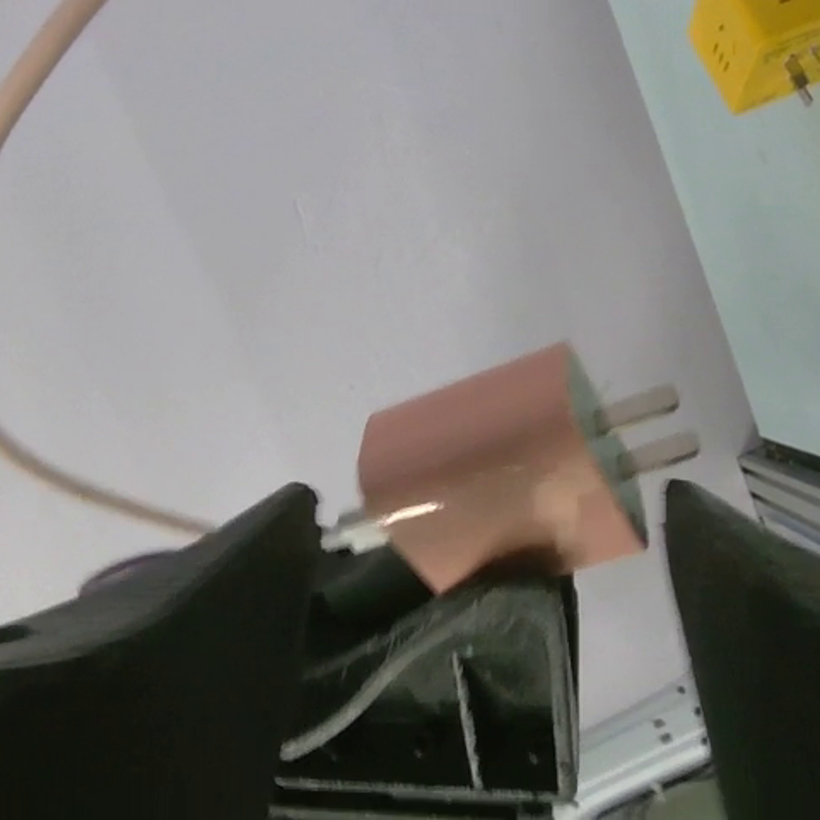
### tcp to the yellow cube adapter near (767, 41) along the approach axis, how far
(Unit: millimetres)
275

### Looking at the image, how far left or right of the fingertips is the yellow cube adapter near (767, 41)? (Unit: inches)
right: 5.1

